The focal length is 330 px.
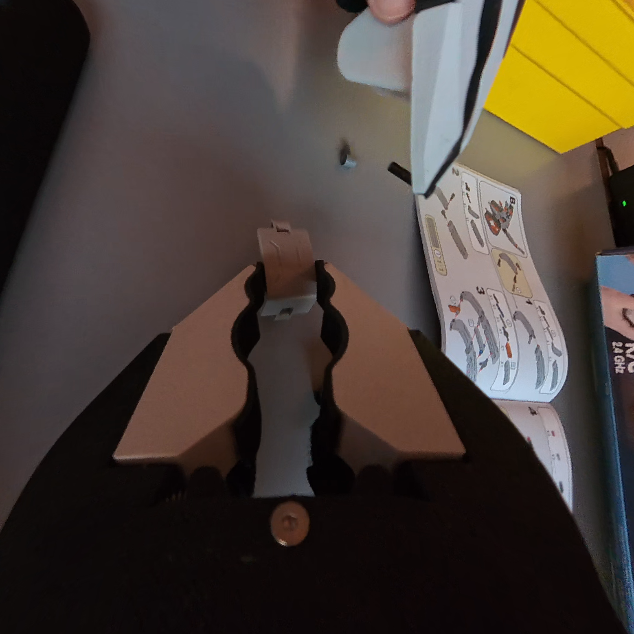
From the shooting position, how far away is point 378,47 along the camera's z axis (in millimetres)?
131

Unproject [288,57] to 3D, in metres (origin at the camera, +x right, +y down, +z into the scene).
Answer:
(-0.019, -0.168, 0.199)

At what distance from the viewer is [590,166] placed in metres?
0.391

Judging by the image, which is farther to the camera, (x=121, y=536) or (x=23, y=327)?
(x=23, y=327)

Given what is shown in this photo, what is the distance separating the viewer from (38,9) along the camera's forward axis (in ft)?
0.378

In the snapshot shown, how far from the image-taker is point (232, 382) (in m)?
0.079

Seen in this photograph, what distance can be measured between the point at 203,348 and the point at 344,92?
0.214 m

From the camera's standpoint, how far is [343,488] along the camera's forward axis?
0.550ft

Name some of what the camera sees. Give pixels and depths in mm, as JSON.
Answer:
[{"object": "pin", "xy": [399, 171], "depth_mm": 173}, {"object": "grey curved track link", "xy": [285, 263], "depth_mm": 142}, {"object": "yellow bin", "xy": [581, 52], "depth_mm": 240}]

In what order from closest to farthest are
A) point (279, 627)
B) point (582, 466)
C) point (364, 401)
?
point (279, 627), point (364, 401), point (582, 466)

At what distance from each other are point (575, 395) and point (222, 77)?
13.63 inches

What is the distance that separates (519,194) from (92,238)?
331mm

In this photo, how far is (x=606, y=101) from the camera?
0.928ft

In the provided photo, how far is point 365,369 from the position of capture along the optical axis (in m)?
0.085

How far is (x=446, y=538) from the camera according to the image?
0.052m

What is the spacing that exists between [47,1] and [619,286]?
1.295 feet

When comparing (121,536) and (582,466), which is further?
(582,466)

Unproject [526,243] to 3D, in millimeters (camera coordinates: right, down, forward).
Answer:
(176, -65, 290)
